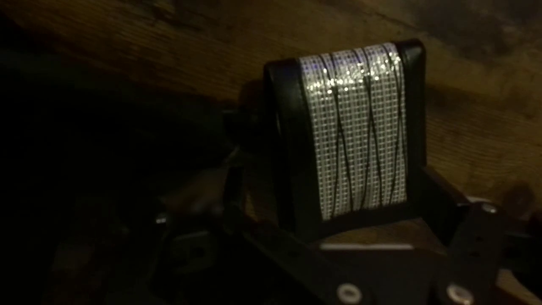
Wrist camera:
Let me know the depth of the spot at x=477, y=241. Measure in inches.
3.6in
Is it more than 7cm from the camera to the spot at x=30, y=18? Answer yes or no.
yes
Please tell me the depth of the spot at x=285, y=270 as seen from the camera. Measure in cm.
7.9cm
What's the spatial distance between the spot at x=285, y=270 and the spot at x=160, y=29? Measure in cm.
15.7cm
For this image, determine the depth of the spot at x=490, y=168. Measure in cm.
21.9cm
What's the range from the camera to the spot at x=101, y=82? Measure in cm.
10.1cm
